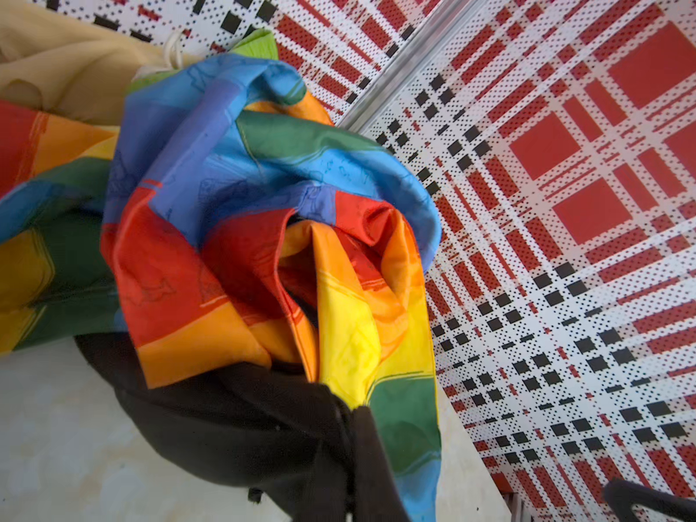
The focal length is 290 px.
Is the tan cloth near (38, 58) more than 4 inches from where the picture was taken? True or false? true
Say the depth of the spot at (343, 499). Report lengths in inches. about 2.4 inches
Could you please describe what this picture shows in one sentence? A crumpled, brightly multicoloured piece of fabric lies with black and tan items on a pale surface, beside panels with a red, black and white checked pattern.
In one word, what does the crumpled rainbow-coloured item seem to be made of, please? Fabric
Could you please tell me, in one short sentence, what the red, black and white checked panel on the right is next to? It is next to the crumpled rainbow-coloured cloth.
